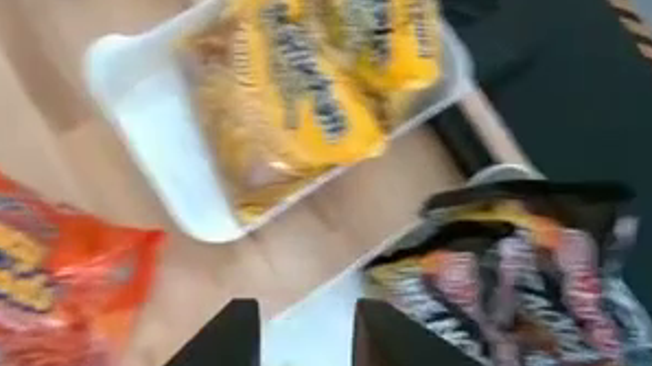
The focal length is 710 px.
> What is the distance between the camera and the spot at 373,279?
about 17.8 inches
> the depth at the spot at 552,141?
about 56.9 inches
> Which one is less deep in the scene, the spot at 633,349 or the spot at 176,342?
the spot at 633,349
> Estimate how far from the lens the spot at 103,51 is.
about 15.6 inches
